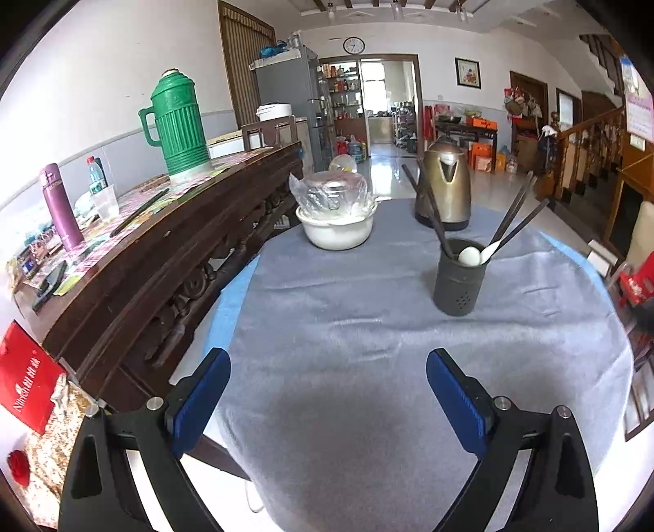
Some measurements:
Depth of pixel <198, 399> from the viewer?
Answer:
From where the picture was taken, pixel <198, 399> is about 2.9 inches away.
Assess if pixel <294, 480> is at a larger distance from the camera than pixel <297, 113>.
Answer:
no
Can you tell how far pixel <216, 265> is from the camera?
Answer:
The depth of pixel <216, 265> is 19.7 inches.
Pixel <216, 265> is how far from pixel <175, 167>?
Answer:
The estimated distance from pixel <216, 265> to pixel <175, 167> is 11.8 inches.
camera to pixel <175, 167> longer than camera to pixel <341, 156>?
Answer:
no
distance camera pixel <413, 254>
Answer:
The depth at pixel <413, 254> is 19.8 inches.
